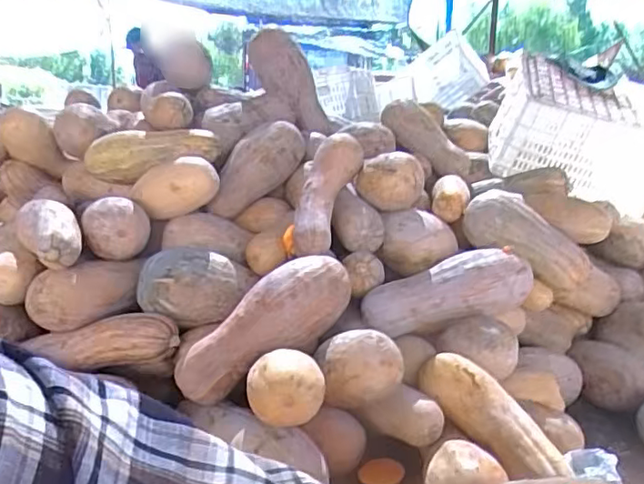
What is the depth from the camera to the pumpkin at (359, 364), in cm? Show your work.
Edge pixels: (314, 357), (403, 357)
Real size across the view ≈ 19.0 cm
Size in the image = 403 − 314 = 89 px
Focal length ≈ 580 px
Depth = focal length × real size / size in the image = 580 × 19.0 / 89 = 123.8 cm
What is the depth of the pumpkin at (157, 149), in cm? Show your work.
Edge pixels: (83, 156), (220, 154)
Real size across the view ≈ 36.3 cm
Size in the image = √((220 − 83)² + (156 − 154)²) = 137 px
Depth = focal length × real size / size in the image = 580 × 36.3 / 137 = 153.7 cm
